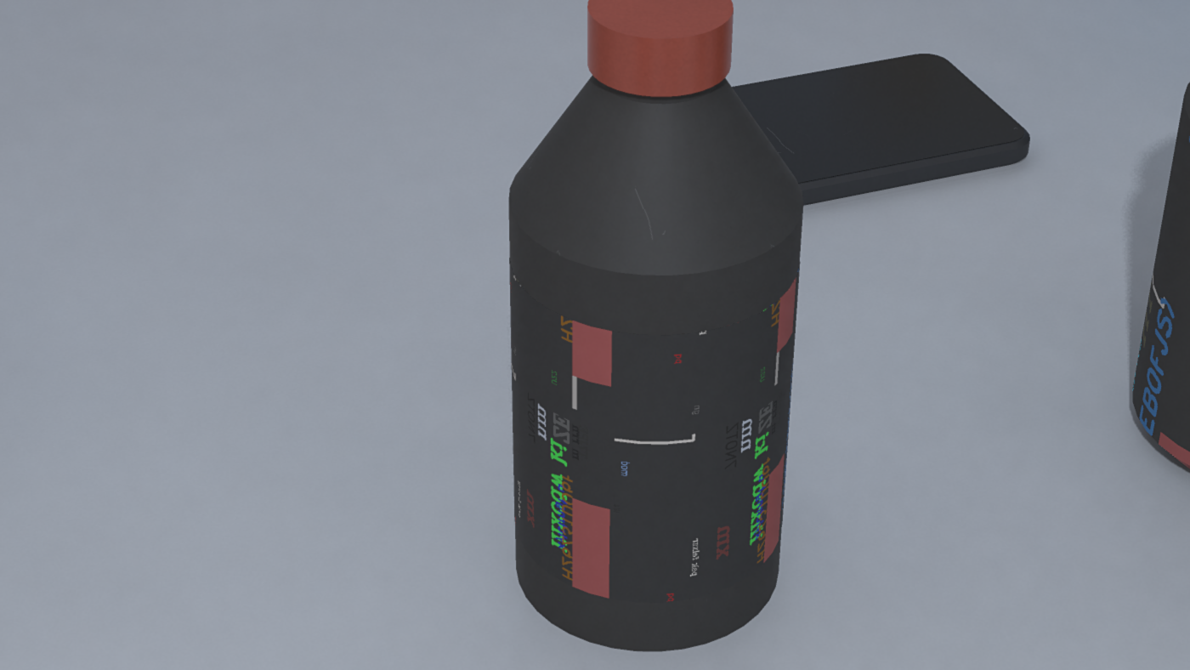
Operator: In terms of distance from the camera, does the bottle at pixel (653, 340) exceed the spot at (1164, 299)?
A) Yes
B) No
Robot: B
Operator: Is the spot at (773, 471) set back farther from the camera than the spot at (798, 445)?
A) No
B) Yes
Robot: A
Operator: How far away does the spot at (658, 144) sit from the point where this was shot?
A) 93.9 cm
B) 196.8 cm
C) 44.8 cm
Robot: C
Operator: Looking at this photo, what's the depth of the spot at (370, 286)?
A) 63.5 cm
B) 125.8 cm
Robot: A
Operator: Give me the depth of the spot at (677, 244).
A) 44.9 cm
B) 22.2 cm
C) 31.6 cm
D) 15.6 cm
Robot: A
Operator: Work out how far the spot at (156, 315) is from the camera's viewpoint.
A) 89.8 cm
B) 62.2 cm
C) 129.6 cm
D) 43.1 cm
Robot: B
